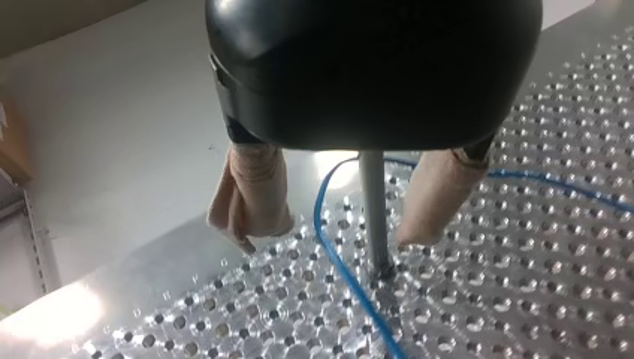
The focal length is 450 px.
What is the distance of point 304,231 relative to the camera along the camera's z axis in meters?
0.310

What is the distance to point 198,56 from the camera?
1.827 meters

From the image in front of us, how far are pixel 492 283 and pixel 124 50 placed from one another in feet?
6.677

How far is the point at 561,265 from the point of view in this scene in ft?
0.877

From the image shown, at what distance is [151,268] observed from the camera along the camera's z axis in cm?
30.6

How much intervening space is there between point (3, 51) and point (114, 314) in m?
2.295

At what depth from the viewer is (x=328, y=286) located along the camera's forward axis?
0.919 feet

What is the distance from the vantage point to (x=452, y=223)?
29.7 centimetres

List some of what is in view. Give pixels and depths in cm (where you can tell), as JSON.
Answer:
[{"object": "blue cable", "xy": [335, 256]}, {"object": "thin metal post", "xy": [373, 210], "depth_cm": 23.5}, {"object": "bench", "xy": [525, 299], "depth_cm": 25.7}]

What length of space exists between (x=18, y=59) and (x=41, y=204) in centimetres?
102.9

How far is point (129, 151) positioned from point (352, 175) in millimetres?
1335

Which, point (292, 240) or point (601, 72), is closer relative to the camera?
point (292, 240)

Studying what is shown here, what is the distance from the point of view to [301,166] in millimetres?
350

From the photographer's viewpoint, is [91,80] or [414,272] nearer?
[414,272]

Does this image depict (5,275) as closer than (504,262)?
No

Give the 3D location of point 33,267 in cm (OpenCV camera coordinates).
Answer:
(-78.5, 20.0, 124.0)

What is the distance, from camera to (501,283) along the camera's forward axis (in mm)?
265

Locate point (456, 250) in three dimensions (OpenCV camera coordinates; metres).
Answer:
(0.084, 0.035, 0.284)
